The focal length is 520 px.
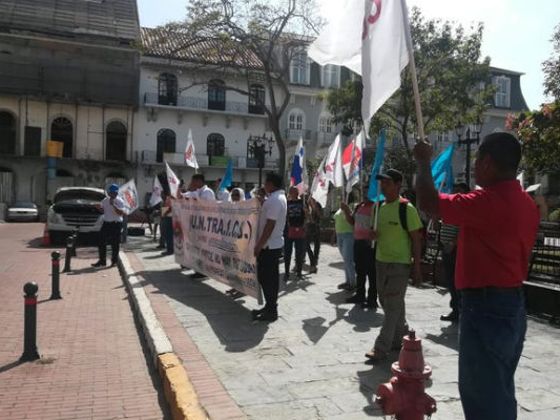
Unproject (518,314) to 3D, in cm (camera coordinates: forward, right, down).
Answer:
(264, 122, 53)

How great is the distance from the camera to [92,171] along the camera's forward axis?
40405 mm

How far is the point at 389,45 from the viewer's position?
149 inches

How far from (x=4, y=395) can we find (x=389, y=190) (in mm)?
3893

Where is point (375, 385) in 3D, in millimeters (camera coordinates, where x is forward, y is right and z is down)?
(4307, 790, 1454)

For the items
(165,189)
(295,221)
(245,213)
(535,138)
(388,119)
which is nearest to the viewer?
(245,213)

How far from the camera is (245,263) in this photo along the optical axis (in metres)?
7.12

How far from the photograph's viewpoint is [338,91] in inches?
898

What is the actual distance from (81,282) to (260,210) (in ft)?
15.2

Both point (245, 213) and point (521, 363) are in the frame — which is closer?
point (521, 363)

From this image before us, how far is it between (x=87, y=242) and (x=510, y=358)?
624 inches

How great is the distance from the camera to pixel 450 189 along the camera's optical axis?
9.03 meters

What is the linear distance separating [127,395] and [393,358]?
2.46m

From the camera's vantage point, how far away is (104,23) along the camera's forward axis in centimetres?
4130

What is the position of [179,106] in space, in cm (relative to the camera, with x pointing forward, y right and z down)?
(4138, -793, -814)

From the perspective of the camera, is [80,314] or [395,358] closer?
[395,358]

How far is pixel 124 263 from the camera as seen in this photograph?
11.3 metres

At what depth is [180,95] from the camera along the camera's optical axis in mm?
41632

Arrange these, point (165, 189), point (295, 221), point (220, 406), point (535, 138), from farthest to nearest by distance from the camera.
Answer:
1. point (165, 189)
2. point (535, 138)
3. point (295, 221)
4. point (220, 406)

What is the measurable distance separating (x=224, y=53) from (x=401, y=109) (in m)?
8.13

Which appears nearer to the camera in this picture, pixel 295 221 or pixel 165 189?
pixel 295 221

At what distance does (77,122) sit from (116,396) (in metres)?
39.4

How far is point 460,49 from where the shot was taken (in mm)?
21597
